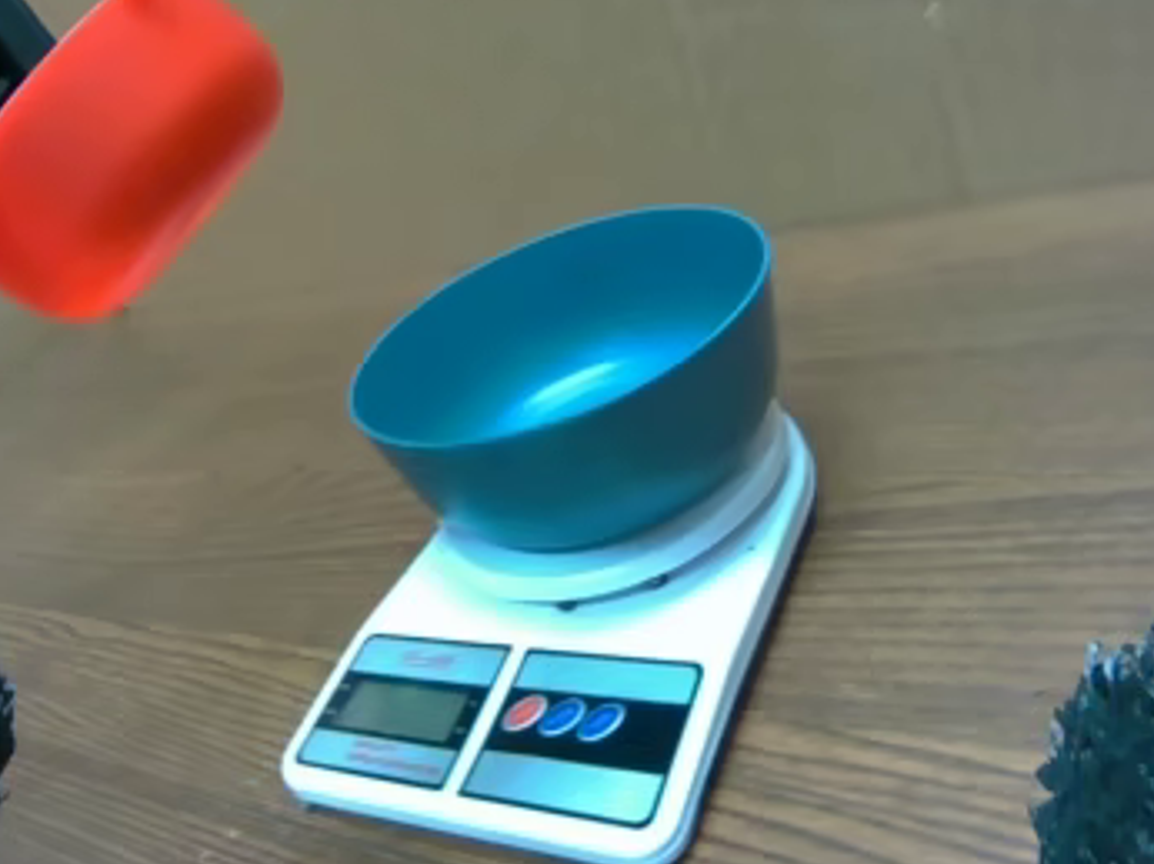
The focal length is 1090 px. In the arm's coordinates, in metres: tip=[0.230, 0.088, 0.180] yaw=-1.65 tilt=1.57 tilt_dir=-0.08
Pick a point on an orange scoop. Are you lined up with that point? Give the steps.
Orange scoop: at (125, 138)
Spot straight below the gripper: below the image
Error right in the image ~ -0.051 m
Error up in the image ~ 0.087 m
Image right, in the arm's axes = (cos(yaw), sin(yaw)) = (cos(-1.65), sin(-1.65)) = (-0.079, -0.997)
Image up, in the arm's axes = (-sin(yaw), cos(yaw)) = (0.997, -0.079)
Move = error right * image right + error up * image up = -0.051 * (-0.079, -0.997) + 0.087 * (0.997, -0.079) = (0.091, 0.044) m
Target = tip + move = (0.230, 0.088) + (0.091, 0.044) = (0.321, 0.132) m
Length of the move = sqrt(0.091**2 + 0.044**2) = 0.101 m
Lined up (within 0.02 m)? 0.101 >= 0.02, so no
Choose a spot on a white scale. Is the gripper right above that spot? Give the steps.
White scale: at (518, 722)
Spot straight below the gripper: below the image
Error right in the image ~ -0.070 m
Error up in the image ~ 0.188 m
Image right, in the arm's axes = (cos(yaw), sin(yaw)) = (cos(-1.65), sin(-1.65)) = (-0.079, -0.997)
Image up, in the arm's axes = (-sin(yaw), cos(yaw)) = (0.997, -0.079)
Move = error right * image right + error up * image up = -0.070 * (-0.079, -0.997) + 0.188 * (0.997, -0.079) = (0.193, 0.055) m
Target = tip + move = (0.230, 0.088) + (0.193, 0.055) = (0.423, 0.143) m
Length of the move = sqrt(0.193**2 + 0.055**2) = 0.201 m
Lined up (within 0.02 m)? 0.201 >= 0.02, so no
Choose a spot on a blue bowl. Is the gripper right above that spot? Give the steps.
Blue bowl: at (622, 328)
Spot straight below the gripper: below the image
Error right in the image ~ -0.013 m
Error up in the image ~ 0.363 m
Image right, in the arm's axes = (cos(yaw), sin(yaw)) = (cos(-1.65), sin(-1.65)) = (-0.079, -0.997)
Image up, in the arm's axes = (-sin(yaw), cos(yaw)) = (0.997, -0.079)
Move = error right * image right + error up * image up = -0.013 * (-0.079, -0.997) + 0.363 * (0.997, -0.079) = (0.363, -0.016) m
Target = tip + move = (0.230, 0.088) + (0.363, -0.016) = (0.593, 0.072) m
Length of the move = sqrt(0.363**2 + (-0.016)**2) = 0.363 m
Lined up (within 0.02 m)? 0.363 >= 0.02, so no
